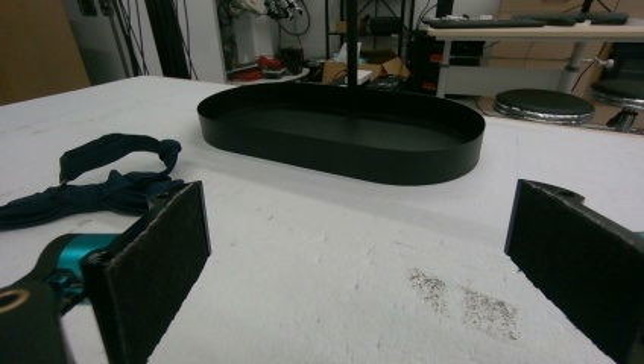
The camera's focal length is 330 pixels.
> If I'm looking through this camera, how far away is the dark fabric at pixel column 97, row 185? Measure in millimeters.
The camera is 236 millimeters from the dark fabric at pixel column 97, row 185.
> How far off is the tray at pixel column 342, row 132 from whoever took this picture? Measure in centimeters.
It's roughly 35.7 centimeters from the lens.
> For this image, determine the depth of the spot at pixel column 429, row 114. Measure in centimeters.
Around 36.2 centimeters.
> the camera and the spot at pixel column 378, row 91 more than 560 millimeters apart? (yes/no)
No
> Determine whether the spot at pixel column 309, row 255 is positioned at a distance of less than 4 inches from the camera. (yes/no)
No
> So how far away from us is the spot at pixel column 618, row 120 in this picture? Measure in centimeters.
I'd say 127.1 centimeters.
